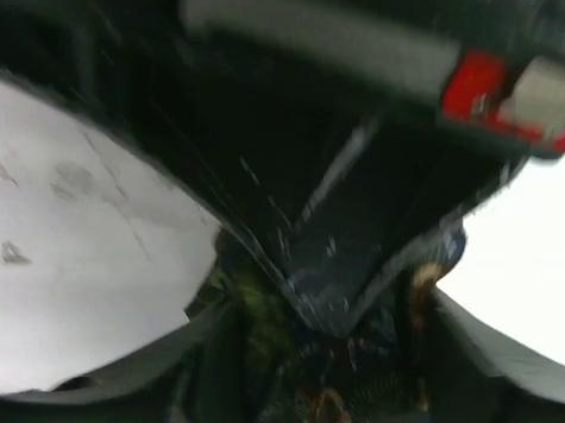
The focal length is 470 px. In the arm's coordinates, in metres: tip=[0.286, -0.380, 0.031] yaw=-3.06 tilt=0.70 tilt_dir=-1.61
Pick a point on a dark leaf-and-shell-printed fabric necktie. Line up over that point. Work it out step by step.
Dark leaf-and-shell-printed fabric necktie: pixel (331, 402)
Going straight down, the gripper lands at: (335, 295)
Error right in the picture ~ -0.003 m
Error up in the picture ~ -0.023 m
Picture right, in the arm's axes = (cos(yaw), sin(yaw)) = (cos(-3.06), sin(-3.06)) = (-0.997, -0.082)
Picture up, in the arm's axes = (-sin(yaw), cos(yaw)) = (0.082, -0.997)
Move = error right * picture right + error up * picture up = -0.003 * (-0.997, -0.082) + (-0.023) * (0.082, -0.997) = (0.001, 0.023) m
Target = tip + move = (0.286, -0.380) + (0.001, 0.023) = (0.287, -0.357) m
Distance to move = sqrt(0.001**2 + 0.023**2) = 0.023 m
Lined up already (within 0.02 m)? 0.023 >= 0.02, so no
